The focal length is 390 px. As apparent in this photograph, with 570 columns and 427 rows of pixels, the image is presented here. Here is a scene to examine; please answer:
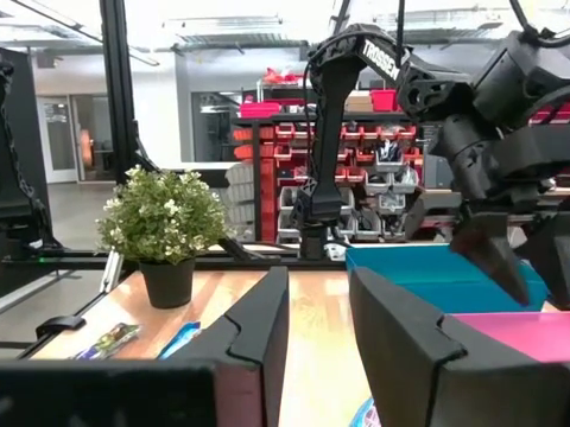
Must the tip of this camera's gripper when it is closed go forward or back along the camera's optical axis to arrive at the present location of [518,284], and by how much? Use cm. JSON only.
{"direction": "forward", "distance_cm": 21.0}

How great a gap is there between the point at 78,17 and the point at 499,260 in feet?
17.594

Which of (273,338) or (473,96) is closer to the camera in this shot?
(273,338)

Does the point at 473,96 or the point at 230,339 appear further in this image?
the point at 473,96

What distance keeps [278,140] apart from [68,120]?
3.245 metres

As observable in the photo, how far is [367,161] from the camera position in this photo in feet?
8.219

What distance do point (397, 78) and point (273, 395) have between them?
47.3 cm

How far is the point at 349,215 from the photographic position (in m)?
2.567

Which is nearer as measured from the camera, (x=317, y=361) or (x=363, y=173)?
(x=317, y=361)

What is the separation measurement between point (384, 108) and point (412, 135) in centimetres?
25.3

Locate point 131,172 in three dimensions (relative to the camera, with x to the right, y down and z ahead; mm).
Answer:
(-232, -62, 578)

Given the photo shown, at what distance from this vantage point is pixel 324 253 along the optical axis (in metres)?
0.810

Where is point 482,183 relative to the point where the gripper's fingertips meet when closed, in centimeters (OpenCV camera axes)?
(16.9, -4.6, 23.9)

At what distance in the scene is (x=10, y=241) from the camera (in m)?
0.820

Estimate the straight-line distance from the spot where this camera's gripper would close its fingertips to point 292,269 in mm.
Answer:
687

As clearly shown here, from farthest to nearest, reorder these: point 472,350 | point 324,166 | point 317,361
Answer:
1. point 324,166
2. point 317,361
3. point 472,350

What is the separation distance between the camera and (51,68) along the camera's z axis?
4.702 metres

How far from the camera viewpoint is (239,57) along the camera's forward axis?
5071mm

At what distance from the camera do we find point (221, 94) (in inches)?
200.41

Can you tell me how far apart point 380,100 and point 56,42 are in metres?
4.266

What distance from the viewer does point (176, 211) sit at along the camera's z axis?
553mm

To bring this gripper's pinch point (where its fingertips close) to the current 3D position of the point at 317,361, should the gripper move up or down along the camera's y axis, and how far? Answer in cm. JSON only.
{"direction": "down", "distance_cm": 16.0}

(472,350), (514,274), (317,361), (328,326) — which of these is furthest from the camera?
(328,326)

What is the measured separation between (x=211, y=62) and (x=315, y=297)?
499.3 centimetres

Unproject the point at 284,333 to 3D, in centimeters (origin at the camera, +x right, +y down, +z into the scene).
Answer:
(0.0, 2.6, 8.2)

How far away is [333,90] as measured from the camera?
2.105 ft

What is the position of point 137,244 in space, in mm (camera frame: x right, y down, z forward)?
(-216, 46, 559)
